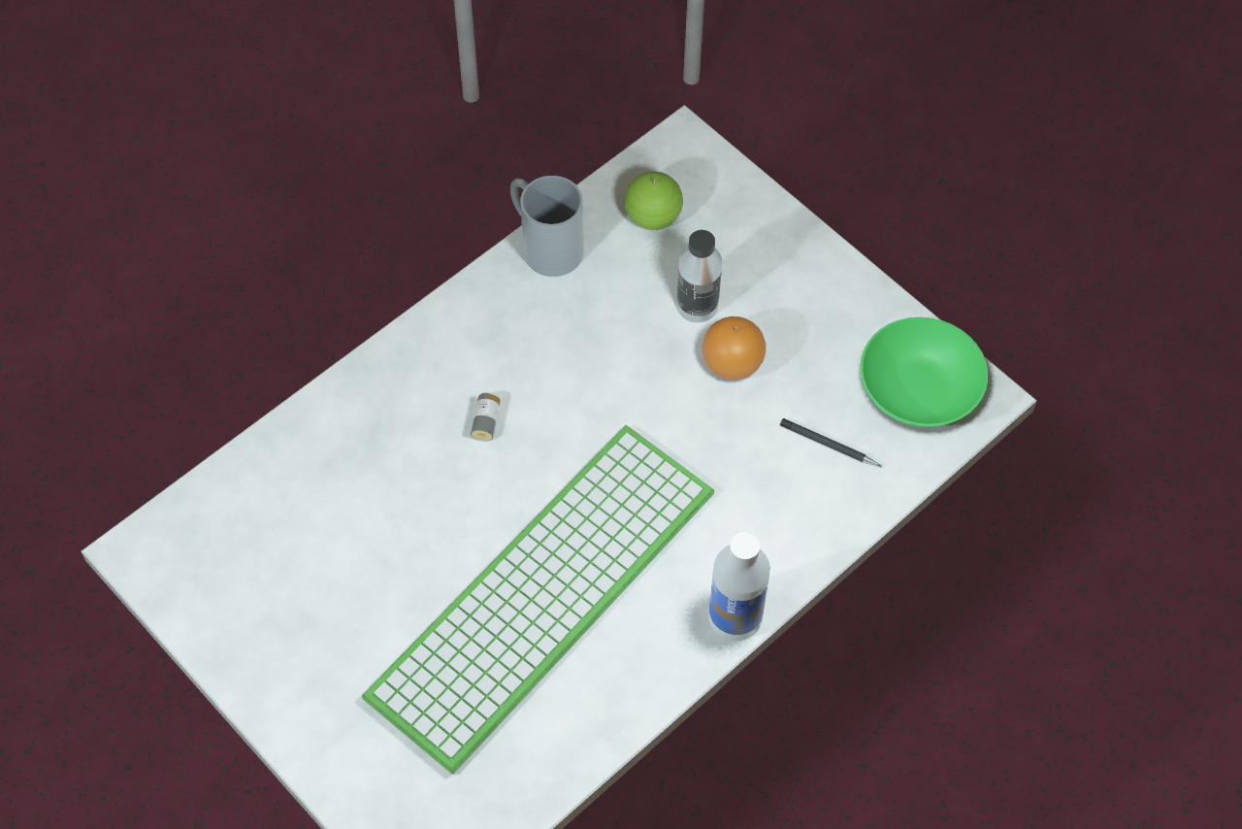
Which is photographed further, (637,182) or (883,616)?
(883,616)

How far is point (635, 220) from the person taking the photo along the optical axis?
2416mm

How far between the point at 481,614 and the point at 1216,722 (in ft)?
4.099

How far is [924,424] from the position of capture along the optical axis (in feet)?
7.422

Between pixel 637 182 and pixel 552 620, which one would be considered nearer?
pixel 552 620

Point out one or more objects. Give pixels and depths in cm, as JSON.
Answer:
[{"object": "mug", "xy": [550, 223], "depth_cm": 243.3}, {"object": "bottle", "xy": [738, 588], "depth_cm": 206.7}]

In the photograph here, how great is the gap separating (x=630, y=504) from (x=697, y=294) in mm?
266

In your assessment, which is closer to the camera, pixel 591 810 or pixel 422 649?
pixel 422 649

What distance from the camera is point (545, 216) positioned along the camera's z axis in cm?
241.9

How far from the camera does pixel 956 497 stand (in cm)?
305.8

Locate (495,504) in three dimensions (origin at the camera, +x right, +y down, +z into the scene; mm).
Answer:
(-141, 101, 2255)

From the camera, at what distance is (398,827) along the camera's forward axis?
6.781 feet

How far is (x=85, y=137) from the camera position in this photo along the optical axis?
3391mm

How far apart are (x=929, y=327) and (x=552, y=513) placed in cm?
49.5

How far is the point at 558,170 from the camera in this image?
336.2 cm

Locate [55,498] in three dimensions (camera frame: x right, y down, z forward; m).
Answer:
(-0.857, 0.127, 3.047)

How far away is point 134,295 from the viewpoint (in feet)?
10.603

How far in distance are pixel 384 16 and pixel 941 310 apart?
1.112 metres
